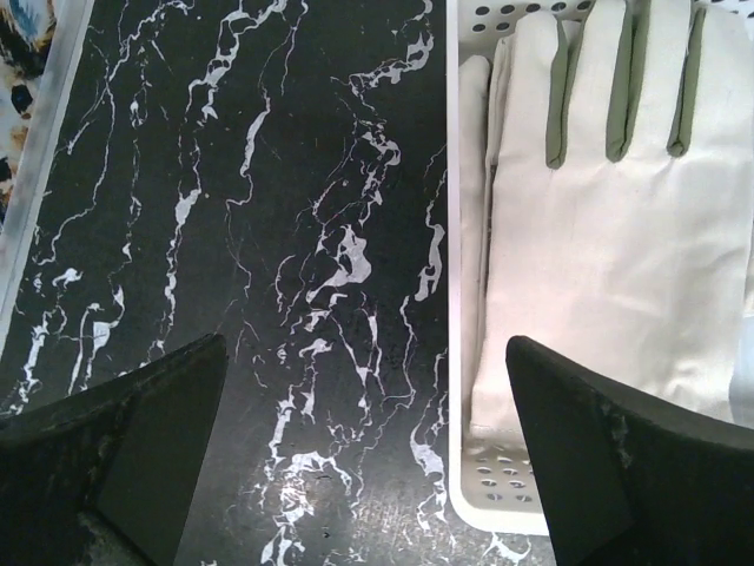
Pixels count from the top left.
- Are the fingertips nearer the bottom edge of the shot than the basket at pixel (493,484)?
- No.
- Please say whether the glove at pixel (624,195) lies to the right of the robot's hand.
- Yes.
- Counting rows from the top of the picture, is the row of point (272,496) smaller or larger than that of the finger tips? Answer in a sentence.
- The row number is larger for point (272,496).
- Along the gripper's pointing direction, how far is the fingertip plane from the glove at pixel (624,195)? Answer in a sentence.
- Measured along the approach axis, the fingertips are short of the glove at pixel (624,195) by 12.6 centimetres.
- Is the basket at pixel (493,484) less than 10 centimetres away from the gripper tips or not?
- No.
